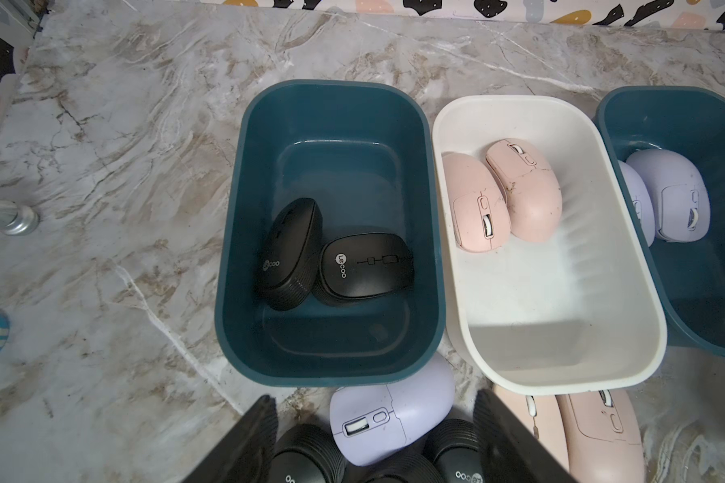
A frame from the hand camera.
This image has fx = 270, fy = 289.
### Report fingertip-to-white box @ (617, 337) range.
[A] 10 inches
[B] 6 inches
[A]

### At what distance from the camera does the purple mouse @ (411, 399) appear?
[A] 17 inches
[B] 12 inches
[C] 8 inches
[D] 6 inches
[C]

### Side of the purple mouse @ (411, 399) with respect to the end effector: left or right?
[A] left
[B] right
[B]

